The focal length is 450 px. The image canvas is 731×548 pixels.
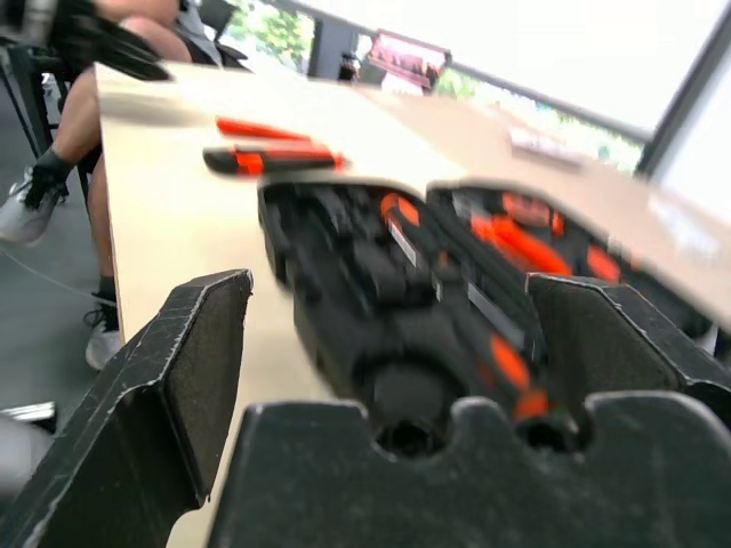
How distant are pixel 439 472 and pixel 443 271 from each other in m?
0.26

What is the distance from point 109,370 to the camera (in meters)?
0.06

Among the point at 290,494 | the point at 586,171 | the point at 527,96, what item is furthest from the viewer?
the point at 527,96

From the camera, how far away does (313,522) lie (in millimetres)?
40

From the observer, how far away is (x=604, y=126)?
88.6 centimetres

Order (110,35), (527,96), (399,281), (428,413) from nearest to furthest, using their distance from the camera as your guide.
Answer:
(428,413)
(399,281)
(110,35)
(527,96)

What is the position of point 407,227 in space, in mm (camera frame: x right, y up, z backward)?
(35, 33, -344)

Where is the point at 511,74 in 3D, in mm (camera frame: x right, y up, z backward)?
(351, 459, -1044)

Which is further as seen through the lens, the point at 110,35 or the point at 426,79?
the point at 426,79

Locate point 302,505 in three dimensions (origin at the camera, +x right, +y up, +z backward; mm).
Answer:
(-5, -22, -42)

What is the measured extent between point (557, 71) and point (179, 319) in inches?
42.50

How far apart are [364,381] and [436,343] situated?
47 mm

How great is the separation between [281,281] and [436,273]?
0.10m

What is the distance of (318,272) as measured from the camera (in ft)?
0.95

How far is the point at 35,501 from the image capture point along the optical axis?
0.164ft

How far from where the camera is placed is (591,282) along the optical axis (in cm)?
8.1

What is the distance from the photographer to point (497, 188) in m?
0.43

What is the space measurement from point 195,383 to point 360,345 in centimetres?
16.3

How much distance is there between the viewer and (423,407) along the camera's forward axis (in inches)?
7.93

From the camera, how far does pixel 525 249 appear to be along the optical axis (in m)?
0.34

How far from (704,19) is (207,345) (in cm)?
99.5

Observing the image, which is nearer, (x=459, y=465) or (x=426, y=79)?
(x=459, y=465)

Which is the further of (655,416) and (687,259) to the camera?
(687,259)
